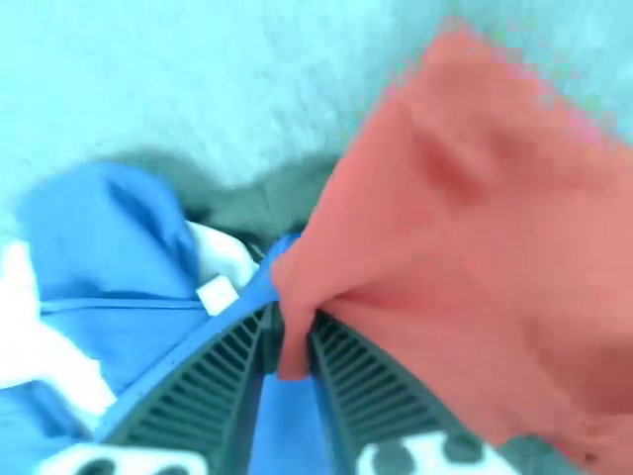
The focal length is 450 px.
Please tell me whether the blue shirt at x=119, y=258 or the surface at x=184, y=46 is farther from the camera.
The surface at x=184, y=46.
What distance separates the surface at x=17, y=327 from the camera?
9.2 inches.
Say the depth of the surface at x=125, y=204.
8.9 inches.
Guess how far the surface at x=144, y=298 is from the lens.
8.3 inches.
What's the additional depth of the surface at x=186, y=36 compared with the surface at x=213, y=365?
6.0 inches.
